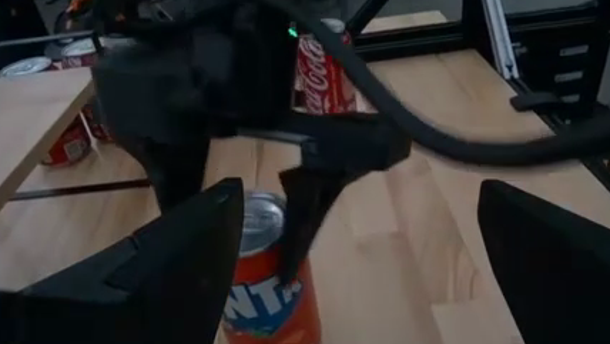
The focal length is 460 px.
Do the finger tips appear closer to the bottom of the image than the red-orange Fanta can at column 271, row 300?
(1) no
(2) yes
1
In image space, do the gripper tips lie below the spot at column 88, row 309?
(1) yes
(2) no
2
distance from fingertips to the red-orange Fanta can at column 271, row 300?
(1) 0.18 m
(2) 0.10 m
1
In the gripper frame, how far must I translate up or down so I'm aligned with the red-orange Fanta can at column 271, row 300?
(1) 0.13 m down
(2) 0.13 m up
1
